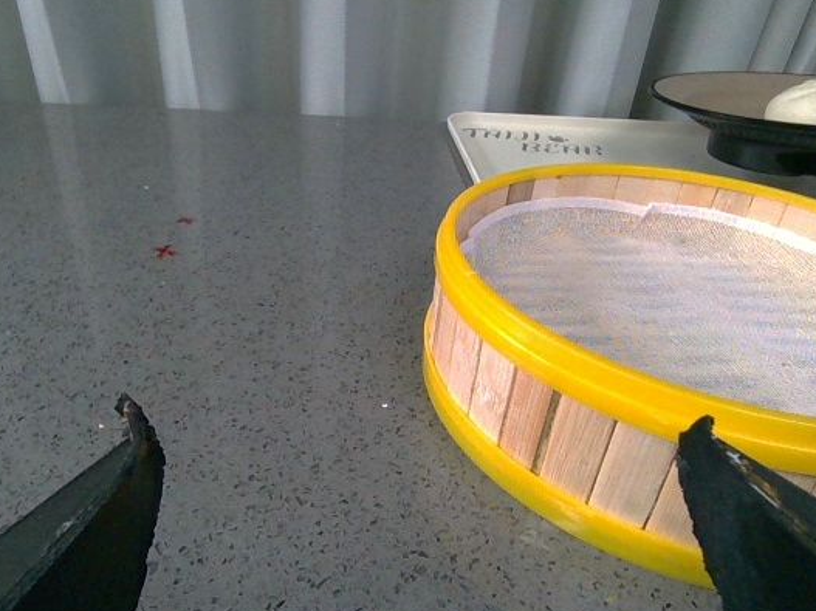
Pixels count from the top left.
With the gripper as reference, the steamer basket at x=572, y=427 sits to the right.
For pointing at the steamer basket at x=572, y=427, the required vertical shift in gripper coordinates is down.
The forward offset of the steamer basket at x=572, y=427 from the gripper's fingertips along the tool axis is 0.073 metres.
